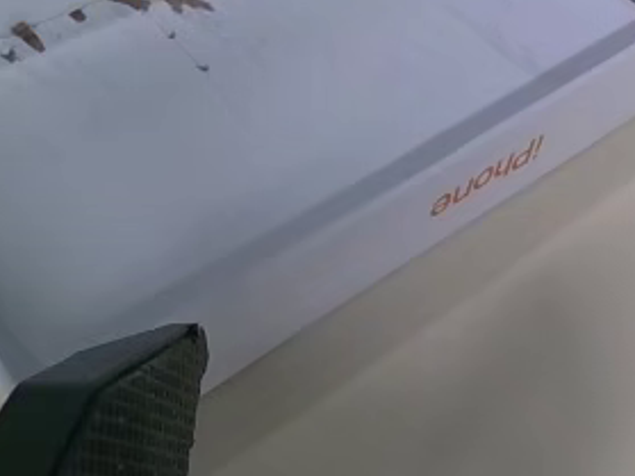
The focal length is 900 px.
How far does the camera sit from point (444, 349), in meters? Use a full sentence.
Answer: The estimated depth of point (444, 349) from the camera is 0.174 metres.
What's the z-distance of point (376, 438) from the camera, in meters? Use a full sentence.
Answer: The distance from the camera to point (376, 438) comes out to 0.162 metres.
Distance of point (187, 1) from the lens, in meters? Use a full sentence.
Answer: From the viewpoint of this photo, point (187, 1) is 0.241 metres away.
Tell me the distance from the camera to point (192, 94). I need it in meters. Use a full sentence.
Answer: The estimated depth of point (192, 94) from the camera is 0.220 metres.
